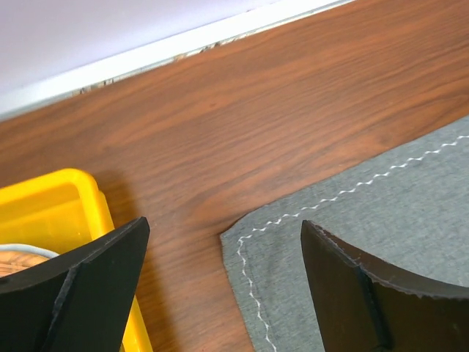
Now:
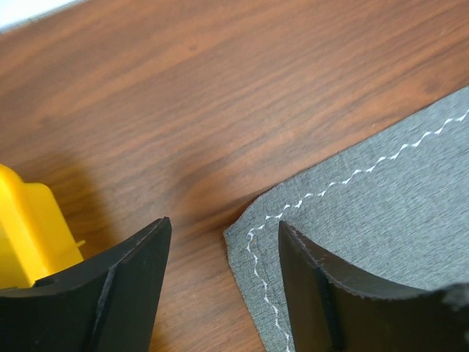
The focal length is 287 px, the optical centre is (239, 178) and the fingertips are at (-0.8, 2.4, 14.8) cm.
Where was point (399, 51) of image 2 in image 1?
[359, 114]
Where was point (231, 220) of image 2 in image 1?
[226, 228]
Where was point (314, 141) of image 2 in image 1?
[295, 174]
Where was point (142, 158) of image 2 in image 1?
[170, 178]
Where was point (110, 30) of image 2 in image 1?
[157, 91]
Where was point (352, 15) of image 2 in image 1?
[325, 88]
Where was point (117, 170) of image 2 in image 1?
[152, 185]
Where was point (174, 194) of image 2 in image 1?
[190, 206]
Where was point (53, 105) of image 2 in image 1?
[114, 138]
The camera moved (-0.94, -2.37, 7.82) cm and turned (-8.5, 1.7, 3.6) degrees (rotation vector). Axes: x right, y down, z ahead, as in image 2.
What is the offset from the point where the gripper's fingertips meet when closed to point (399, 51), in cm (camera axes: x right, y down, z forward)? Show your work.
In image 1: (359, 114)
Lens distortion: small
With the camera's turn undone = (359, 114) rotated by (8.5, -1.7, -3.6) degrees = (349, 61)
Parallax in x = 349 − 399 = -50 px
Pixels from centre = 349 − 239 = 110 px
Depth = (focal length × move right − pixels from centre × move ahead) / parallax = (287 × (-0.94) − 110 × 7.82) / (-50) = (-269.78 − 860.2) / (-50) = -1129.98 / (-50) = 22.6 cm
Right of the camera ≈ 12.8 cm
Down from the camera ≈ -10.1 cm
From the fingertips = (right, down, depth) − fingertips = (12.8, -10.1, 22.6) − (-0.8, 2.4, 14.8) = (13.6, -12.5, 7.8) cm
If I closed now, would that point be between the fingertips? no
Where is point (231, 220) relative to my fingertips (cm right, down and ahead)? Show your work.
In image 1: (226, 228)
Lens distortion: small
With the camera's turn undone = (226, 228) rotated by (8.5, -1.7, -3.6) degrees = (219, 186)
Parallax in y = 186 − 220 = -34 px
Pixels from centre = 186 − 178 = 8 px
Depth = (focal length × move down − pixels from centre × move ahead) / parallax = (287 × (-2.37) − 8 × 7.82) / (-34) = (-680.19 − 62.56) / (-34) = -742.75 / (-34) = 21.8 cm
Right of the camera = (x − centre x) × depth / focal length = (231 − 239) × 21.8 / 287 = -0.6 cm
Down from the camera = (y − centre y) × depth / focal length = (220 − 178) × 21.8 / 287 = 3.2 cm
From the fingertips = (right, down, depth) − fingertips = (-0.6, 3.2, 21.8) − (-0.8, 2.4, 14.8) = (0.2, 0.8, 7.0) cm
If I closed now, would that point be between the fingertips? no
